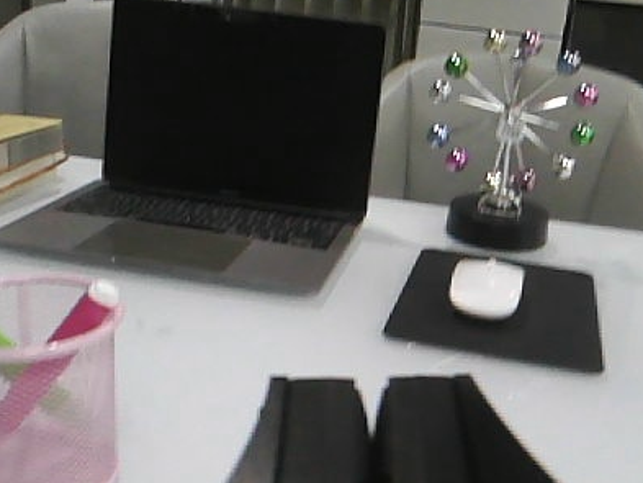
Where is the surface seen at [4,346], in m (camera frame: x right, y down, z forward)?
(-0.155, 0.051, 0.406)

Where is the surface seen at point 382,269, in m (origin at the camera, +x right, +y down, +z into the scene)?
(0.055, 0.025, 0.731)

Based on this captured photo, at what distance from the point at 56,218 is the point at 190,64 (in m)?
0.215

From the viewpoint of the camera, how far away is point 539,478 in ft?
0.287

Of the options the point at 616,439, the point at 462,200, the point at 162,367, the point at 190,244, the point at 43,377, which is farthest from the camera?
the point at 462,200

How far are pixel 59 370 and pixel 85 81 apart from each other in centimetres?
97.8

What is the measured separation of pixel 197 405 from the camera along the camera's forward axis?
509 mm

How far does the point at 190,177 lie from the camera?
2.888 ft

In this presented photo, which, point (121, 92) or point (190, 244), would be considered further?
point (121, 92)

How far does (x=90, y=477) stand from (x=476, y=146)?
0.776 metres

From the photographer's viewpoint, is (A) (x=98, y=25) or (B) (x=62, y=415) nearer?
(B) (x=62, y=415)

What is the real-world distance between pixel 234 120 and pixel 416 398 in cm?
77.0

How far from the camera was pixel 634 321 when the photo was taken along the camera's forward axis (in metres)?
0.662

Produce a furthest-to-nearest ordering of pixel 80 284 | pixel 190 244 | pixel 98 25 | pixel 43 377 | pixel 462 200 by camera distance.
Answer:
pixel 98 25 > pixel 462 200 > pixel 190 244 > pixel 80 284 > pixel 43 377

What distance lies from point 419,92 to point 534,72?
0.158 metres

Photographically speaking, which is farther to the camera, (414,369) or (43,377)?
(414,369)

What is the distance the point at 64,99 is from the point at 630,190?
0.853 m

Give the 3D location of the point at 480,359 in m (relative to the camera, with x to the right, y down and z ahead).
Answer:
(0.115, 0.085, 0.583)

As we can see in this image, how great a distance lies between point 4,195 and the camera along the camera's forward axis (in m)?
0.828

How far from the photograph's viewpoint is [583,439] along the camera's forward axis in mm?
497

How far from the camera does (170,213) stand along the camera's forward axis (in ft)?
2.642

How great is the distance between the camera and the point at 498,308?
0.624 metres

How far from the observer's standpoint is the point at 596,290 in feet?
2.353
